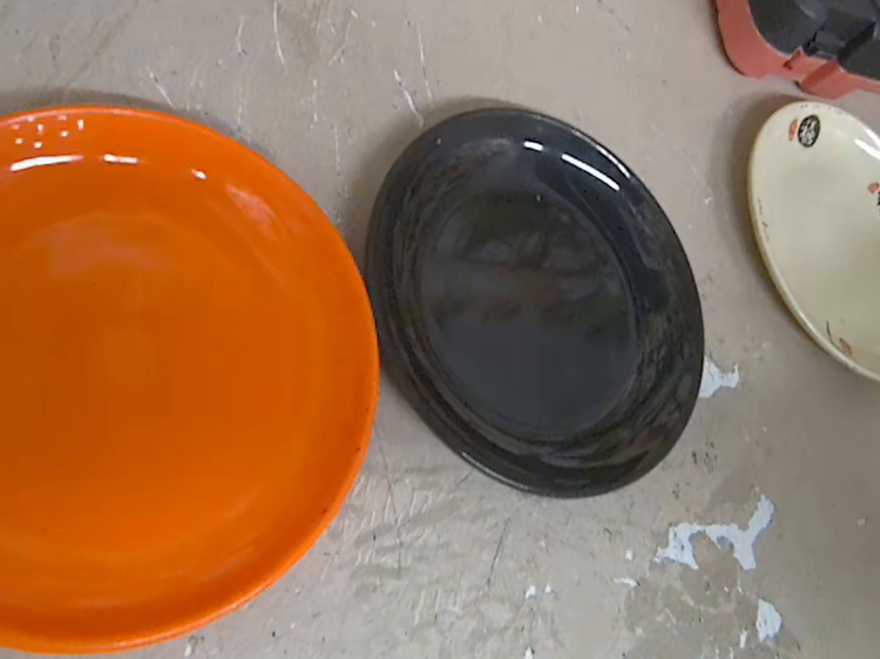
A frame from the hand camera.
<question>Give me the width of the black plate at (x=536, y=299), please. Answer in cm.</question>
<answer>15.0 centimetres</answer>
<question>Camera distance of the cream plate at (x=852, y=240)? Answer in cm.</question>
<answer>44.1 centimetres</answer>
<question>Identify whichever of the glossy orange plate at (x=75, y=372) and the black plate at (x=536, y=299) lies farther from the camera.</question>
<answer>The black plate</answer>
